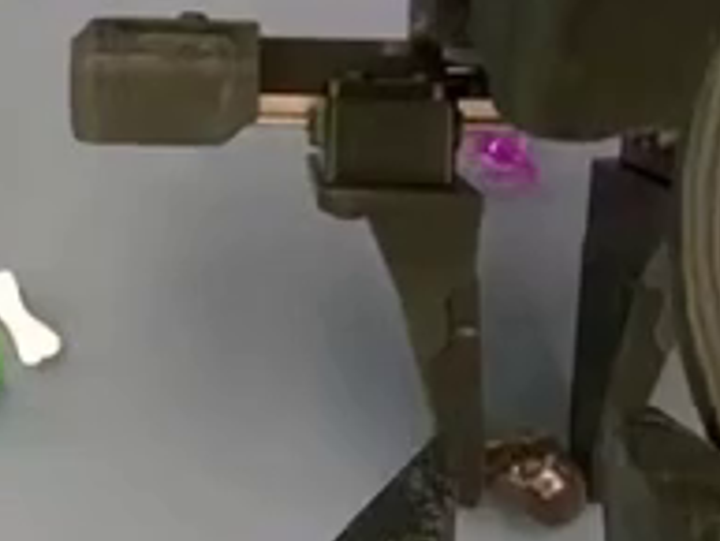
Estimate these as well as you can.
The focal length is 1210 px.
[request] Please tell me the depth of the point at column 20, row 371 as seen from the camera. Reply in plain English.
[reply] 0.273 m.
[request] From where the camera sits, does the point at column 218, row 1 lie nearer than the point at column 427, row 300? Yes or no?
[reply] No.
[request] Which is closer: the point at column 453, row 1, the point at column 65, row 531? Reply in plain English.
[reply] The point at column 453, row 1.
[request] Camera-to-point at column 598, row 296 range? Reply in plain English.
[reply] 0.251 m from the camera.
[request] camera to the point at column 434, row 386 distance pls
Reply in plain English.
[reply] About 0.239 m from the camera.
